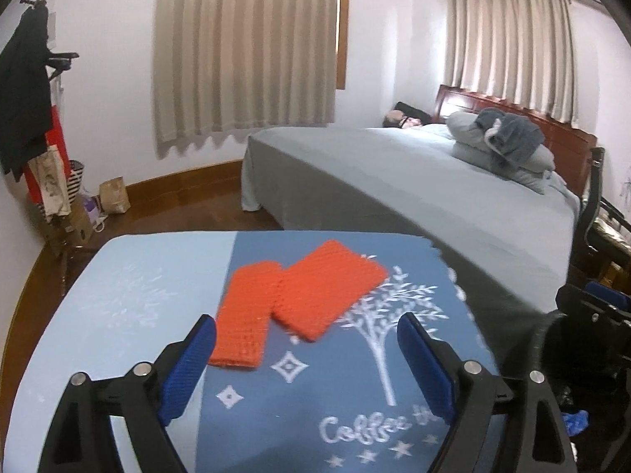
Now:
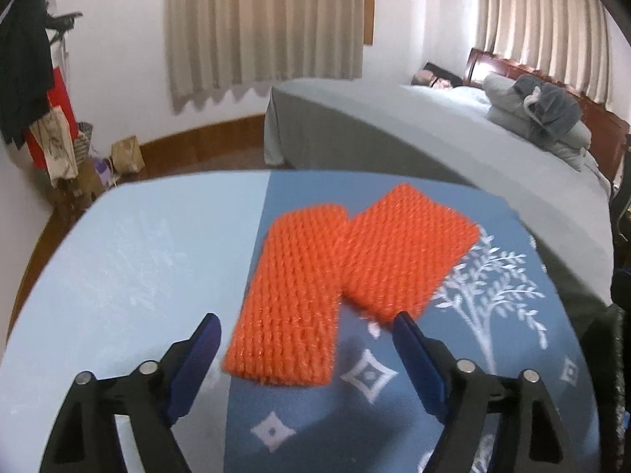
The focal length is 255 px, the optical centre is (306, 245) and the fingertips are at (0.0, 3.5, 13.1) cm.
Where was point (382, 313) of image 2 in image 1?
[298, 329]
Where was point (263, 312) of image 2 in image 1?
[224, 328]
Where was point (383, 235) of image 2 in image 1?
[307, 279]
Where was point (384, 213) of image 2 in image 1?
[310, 264]
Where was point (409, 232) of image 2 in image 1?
[327, 277]
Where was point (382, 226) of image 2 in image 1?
[307, 273]
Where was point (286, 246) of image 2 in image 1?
[239, 289]
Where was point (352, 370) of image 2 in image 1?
[277, 363]
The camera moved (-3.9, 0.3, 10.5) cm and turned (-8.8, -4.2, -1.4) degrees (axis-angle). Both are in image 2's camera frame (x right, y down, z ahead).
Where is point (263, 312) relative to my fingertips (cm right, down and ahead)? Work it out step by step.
Same point in image 1: (224, 328)
Lens distortion: too large to triangulate
Depth ≈ 14.1 cm
Right of the camera = (x - centre x) · depth / focal length = (263 - 306) · 14.1 / 255 = -2.4 cm
Down from the camera = (y - centre y) · depth / focal length = (312 - 245) · 14.1 / 255 = 3.7 cm
From the fingertips = (right, down, depth) - fingertips = (-2.4, 3.7, 14.1) - (0.0, 3.5, 13.1) = (-2.4, 0.2, 1.0) cm
Is that point where the fingertips would close? maybe
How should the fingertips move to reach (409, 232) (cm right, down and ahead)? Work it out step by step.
Same point in image 1: (327, 277)
Lens distortion: too large to triangulate
Depth ≈ 19.7 cm
Right of the camera ≈ 8.5 cm
Down from the camera ≈ -1.1 cm
From the fingertips = (right, down, depth) - fingertips = (8.5, -1.1, 19.7) - (0.0, 3.5, 13.1) = (8.5, -4.6, 6.6) cm
Is that point where the fingertips would close? no
